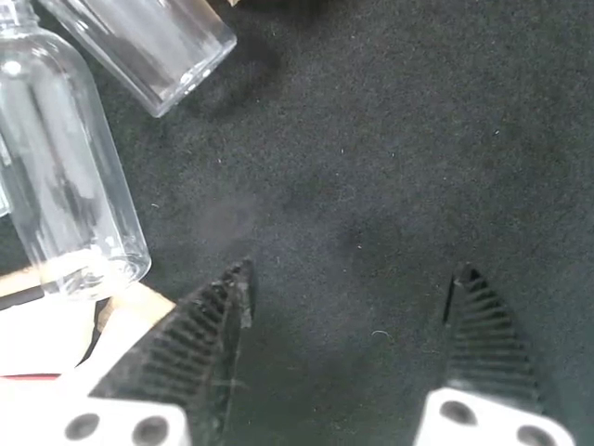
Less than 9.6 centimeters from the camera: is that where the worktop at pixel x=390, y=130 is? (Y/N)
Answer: N
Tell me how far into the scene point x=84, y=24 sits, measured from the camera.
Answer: 13.2 centimeters
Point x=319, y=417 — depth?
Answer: 24.1 centimeters
